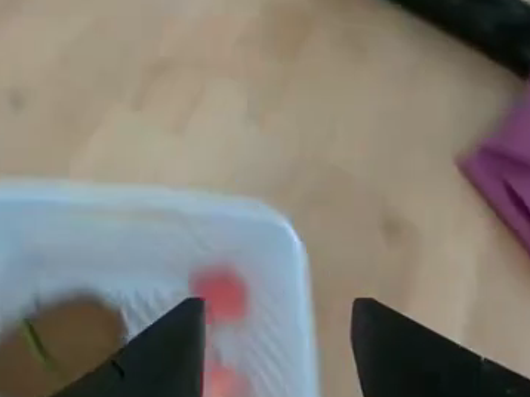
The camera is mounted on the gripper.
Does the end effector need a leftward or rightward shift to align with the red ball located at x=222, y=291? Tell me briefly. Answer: My answer: left.
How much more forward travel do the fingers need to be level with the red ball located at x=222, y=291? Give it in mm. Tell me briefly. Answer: Close to 144 mm.
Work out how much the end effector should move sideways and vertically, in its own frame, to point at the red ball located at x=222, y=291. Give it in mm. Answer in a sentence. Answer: Go 20 mm left and 62 mm down.
